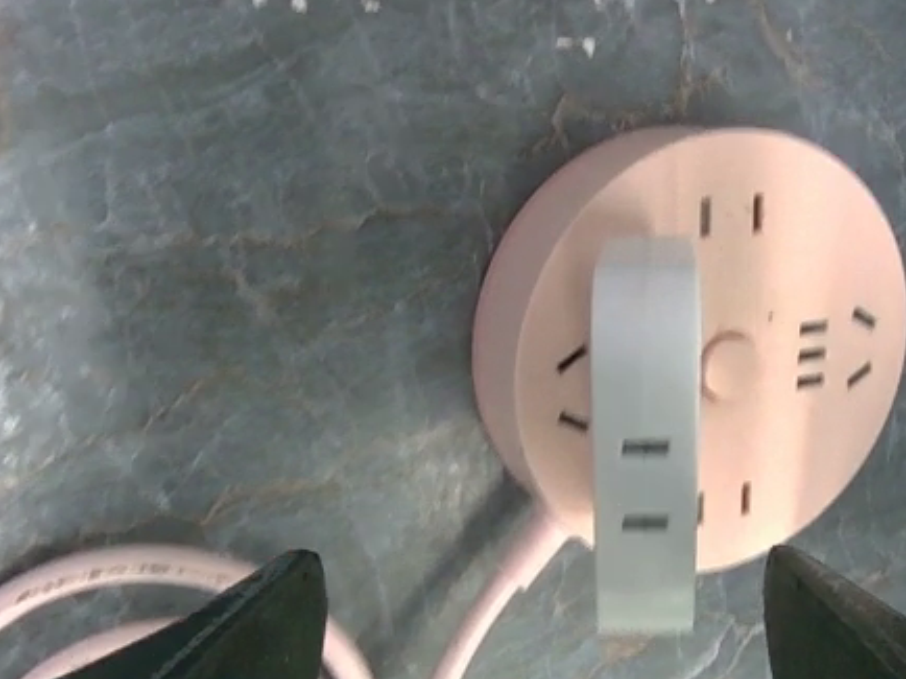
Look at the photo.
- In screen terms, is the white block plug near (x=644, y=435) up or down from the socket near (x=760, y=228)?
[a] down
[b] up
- a
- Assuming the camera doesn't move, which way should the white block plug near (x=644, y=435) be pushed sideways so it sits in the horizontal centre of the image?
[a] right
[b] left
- b
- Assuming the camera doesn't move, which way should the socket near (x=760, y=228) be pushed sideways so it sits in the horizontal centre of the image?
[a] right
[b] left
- b
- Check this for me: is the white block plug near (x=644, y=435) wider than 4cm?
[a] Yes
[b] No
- b
